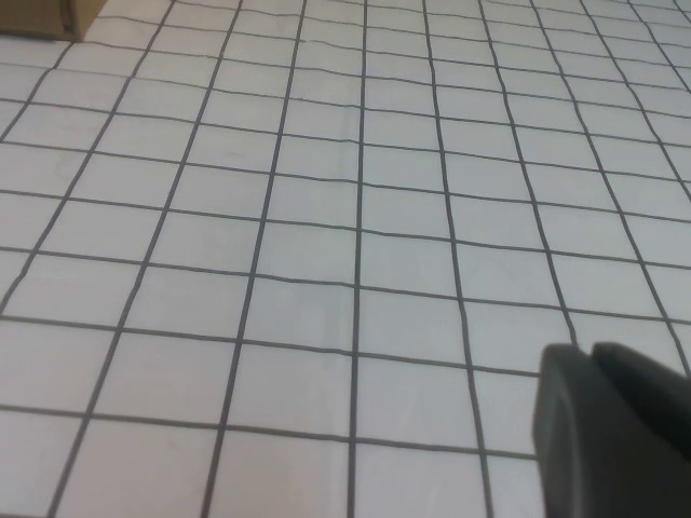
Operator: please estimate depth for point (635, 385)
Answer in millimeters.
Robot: Depth: 97 mm.
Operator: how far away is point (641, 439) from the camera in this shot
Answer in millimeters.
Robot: Roughly 82 mm.
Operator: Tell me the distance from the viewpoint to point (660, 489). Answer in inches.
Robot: It's about 2.8 in away.
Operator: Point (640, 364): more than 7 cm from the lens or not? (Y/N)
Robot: Y.
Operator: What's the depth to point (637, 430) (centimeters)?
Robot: It's roughly 8.5 cm from the lens.
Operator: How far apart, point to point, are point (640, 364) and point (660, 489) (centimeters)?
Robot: Around 3.7 cm.
